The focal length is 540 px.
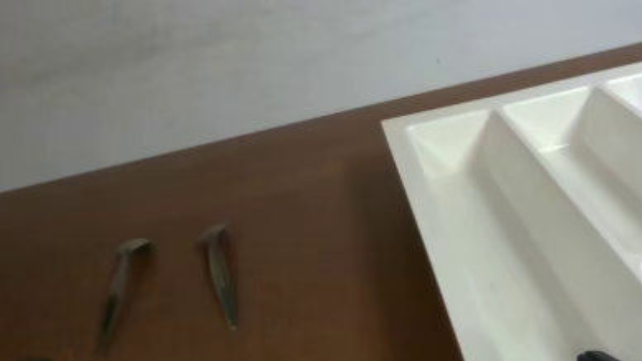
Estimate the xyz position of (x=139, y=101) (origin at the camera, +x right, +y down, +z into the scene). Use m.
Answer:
(-0.202, -0.087, 0.601)

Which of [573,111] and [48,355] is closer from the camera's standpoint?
[48,355]

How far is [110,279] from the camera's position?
0.44 meters

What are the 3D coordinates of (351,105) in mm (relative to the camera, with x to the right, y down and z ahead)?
(35, -86, 620)

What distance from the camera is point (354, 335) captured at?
327mm

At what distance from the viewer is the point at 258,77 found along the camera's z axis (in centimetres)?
59.7

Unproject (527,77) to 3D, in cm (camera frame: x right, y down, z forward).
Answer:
(22.5, -11.3, 59.0)

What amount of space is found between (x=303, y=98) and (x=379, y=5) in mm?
129

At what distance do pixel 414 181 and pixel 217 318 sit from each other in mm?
164

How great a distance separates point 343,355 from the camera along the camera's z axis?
0.32 meters

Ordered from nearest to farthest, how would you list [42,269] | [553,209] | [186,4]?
1. [553,209]
2. [42,269]
3. [186,4]

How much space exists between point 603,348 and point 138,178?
1.577 feet

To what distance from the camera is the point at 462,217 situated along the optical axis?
1.328 feet

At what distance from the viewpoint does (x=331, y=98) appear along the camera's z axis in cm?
61.4

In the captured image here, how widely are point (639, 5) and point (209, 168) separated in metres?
0.50

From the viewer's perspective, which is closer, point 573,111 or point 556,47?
point 573,111

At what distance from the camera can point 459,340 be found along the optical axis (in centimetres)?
23.6

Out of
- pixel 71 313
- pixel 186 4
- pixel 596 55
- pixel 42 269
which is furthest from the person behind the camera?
pixel 596 55

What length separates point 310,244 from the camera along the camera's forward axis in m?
0.42

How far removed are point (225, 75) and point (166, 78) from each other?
6.5 cm

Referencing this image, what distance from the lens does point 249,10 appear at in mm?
563

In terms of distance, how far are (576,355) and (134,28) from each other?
0.50 metres

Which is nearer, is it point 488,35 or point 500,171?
point 500,171
